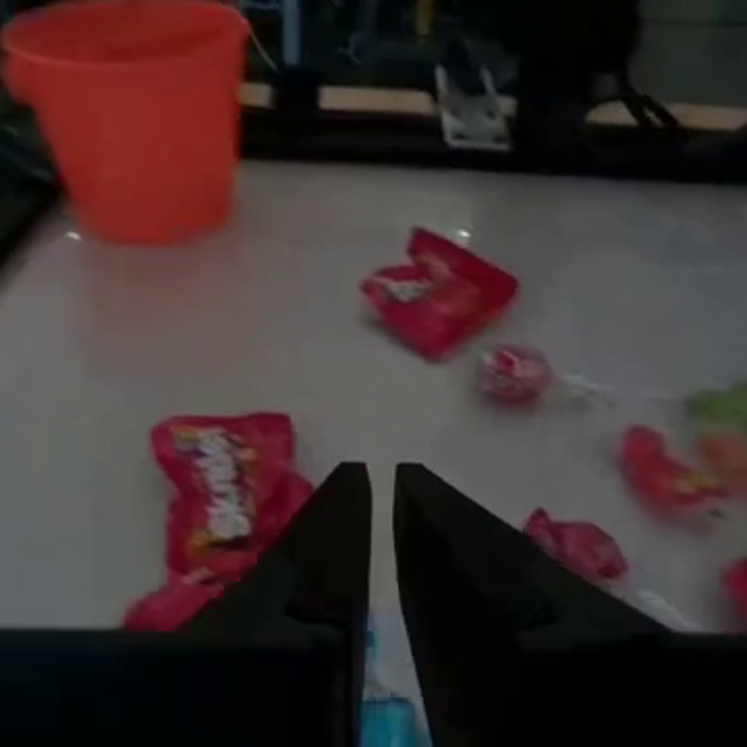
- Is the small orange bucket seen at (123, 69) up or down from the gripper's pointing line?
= up
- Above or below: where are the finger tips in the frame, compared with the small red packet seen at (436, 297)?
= below
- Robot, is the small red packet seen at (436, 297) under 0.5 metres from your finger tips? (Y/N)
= Y
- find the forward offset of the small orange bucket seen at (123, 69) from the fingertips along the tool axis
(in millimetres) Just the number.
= 300
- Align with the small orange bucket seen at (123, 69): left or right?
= left
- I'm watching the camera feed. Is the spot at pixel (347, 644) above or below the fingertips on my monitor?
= below
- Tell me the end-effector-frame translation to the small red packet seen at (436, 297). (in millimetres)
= 48 to the right, 28 down, 264 forward
